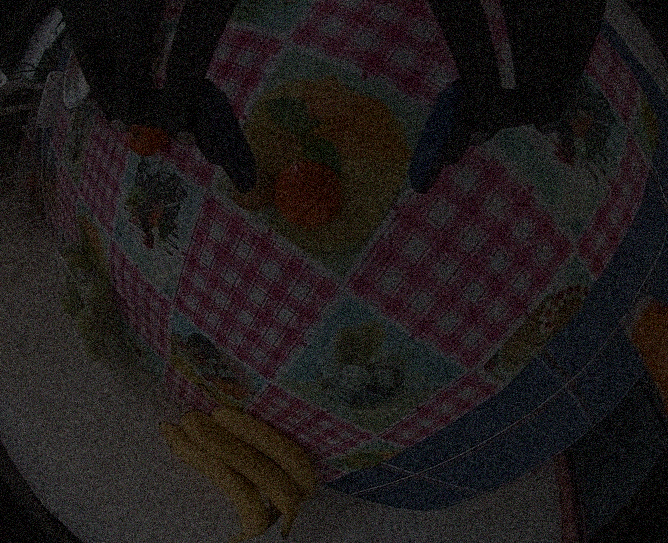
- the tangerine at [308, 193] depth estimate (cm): 12.8
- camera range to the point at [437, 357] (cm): 17.4
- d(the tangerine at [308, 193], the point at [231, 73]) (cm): 11.8
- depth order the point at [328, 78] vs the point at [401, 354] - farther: point at [401, 354]
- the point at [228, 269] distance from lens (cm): 19.0
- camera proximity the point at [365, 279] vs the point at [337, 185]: point at [337, 185]
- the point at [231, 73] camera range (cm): 14.0
